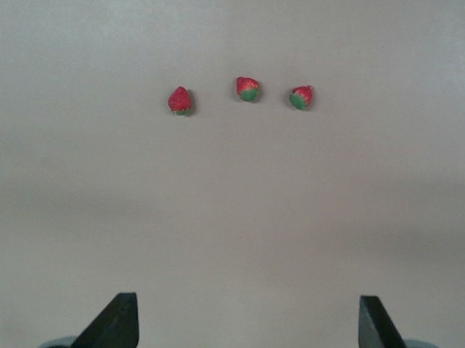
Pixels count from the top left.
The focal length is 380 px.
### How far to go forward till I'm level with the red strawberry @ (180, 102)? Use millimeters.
379 mm.

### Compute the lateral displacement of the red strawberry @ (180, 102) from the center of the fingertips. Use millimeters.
Left by 121 mm.

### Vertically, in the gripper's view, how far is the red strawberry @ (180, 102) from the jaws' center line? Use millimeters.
Up by 107 mm.

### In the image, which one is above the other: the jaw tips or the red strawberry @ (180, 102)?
The red strawberry @ (180, 102).

